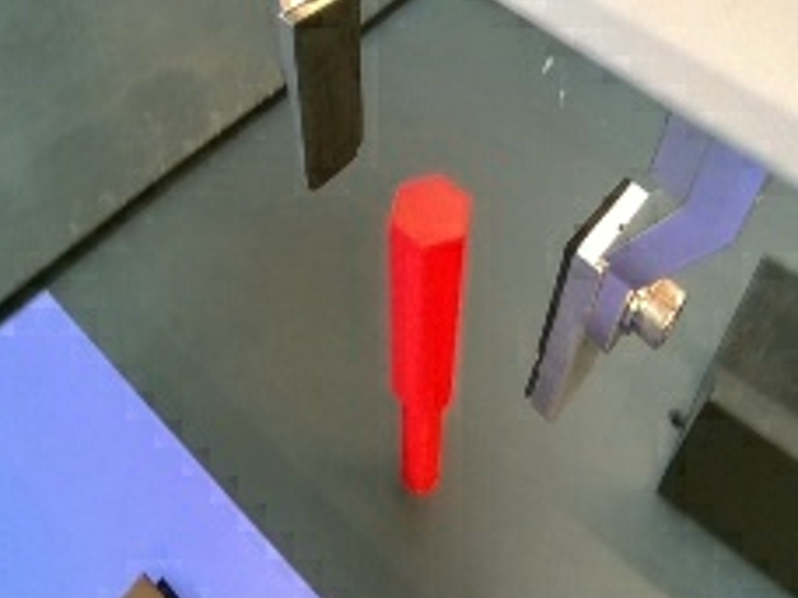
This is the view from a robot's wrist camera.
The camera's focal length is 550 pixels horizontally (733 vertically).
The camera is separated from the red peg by 140 mm.
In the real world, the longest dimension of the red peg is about 96 mm.
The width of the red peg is 18 mm.
